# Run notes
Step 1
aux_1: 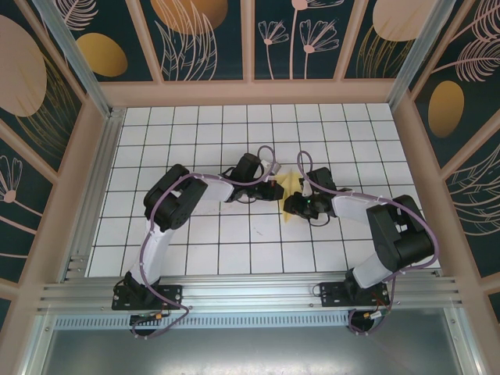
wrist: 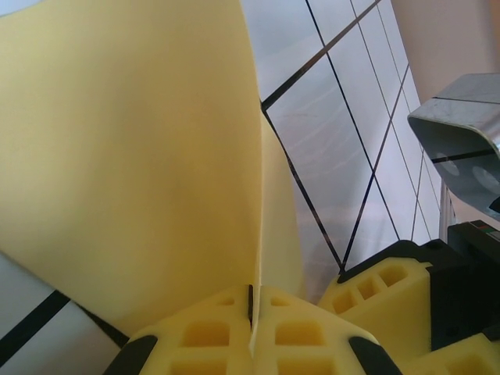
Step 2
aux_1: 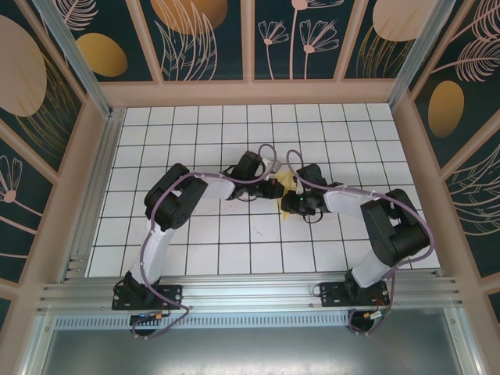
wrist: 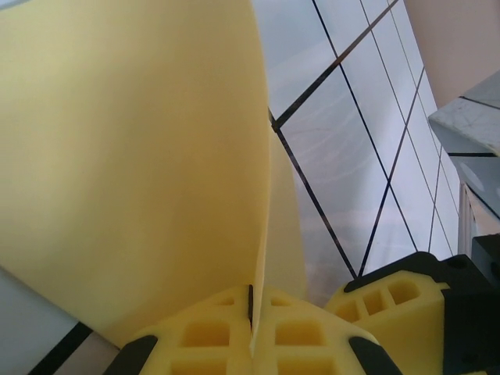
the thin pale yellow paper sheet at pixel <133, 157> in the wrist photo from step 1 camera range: 3.3 inches
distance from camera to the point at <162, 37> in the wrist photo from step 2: 3.8 inches
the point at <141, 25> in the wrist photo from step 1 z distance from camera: 3.6 inches
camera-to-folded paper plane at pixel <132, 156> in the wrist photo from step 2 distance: 3.2 inches
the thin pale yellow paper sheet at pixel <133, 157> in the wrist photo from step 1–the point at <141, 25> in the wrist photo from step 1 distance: 1.6 inches
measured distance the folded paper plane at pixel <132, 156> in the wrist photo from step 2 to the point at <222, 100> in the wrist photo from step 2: 1.7 inches
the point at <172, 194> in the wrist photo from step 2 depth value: 3.5 inches
